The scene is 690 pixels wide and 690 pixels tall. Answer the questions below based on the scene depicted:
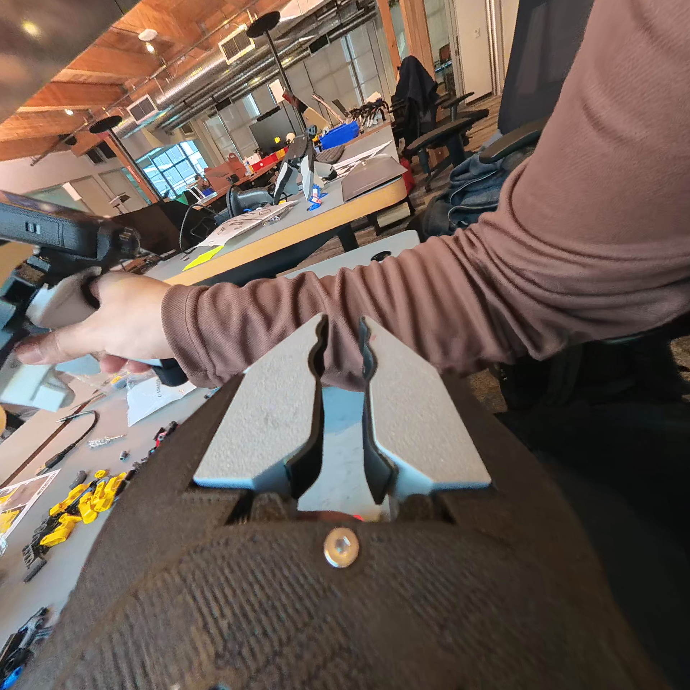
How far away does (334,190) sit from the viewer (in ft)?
2.06

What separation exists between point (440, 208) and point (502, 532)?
100.1 centimetres

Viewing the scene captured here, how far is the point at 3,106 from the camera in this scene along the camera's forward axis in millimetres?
3434

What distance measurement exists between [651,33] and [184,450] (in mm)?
202

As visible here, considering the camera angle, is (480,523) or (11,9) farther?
(11,9)

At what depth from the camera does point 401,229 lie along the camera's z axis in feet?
6.90

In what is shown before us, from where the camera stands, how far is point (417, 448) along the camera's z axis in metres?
0.07

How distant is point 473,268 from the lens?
0.20m

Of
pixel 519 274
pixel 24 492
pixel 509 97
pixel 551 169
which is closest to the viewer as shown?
pixel 551 169

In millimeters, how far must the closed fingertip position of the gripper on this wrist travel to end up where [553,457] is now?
228

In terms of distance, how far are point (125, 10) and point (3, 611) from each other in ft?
15.36

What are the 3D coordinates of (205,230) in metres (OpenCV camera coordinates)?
(-0.463, -0.379, 0.963)

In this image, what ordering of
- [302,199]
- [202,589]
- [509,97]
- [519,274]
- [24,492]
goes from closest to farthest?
[202,589]
[519,274]
[24,492]
[302,199]
[509,97]

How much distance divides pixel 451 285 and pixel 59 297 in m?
0.27

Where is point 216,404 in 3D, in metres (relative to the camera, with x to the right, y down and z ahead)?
(-0.037, 0.017, 0.083)

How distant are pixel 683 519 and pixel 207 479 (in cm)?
28.6

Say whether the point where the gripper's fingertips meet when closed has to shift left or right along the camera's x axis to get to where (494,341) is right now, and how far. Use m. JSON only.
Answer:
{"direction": "right", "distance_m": 0.104}

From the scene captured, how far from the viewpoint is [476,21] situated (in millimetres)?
4897

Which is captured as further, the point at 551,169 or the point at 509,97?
the point at 509,97

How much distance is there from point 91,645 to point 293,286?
19.0cm

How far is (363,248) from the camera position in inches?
20.85

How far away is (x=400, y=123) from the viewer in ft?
9.06

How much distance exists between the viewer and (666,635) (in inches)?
6.30

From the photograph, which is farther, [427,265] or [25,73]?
[25,73]

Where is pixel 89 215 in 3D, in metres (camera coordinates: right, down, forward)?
(-0.184, -0.093, 0.209)

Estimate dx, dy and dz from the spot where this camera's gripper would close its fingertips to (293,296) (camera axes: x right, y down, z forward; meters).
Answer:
(-0.037, -0.019, 0.053)

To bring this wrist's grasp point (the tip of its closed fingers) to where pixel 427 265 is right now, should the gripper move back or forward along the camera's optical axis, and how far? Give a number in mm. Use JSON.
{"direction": "forward", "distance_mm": 55}
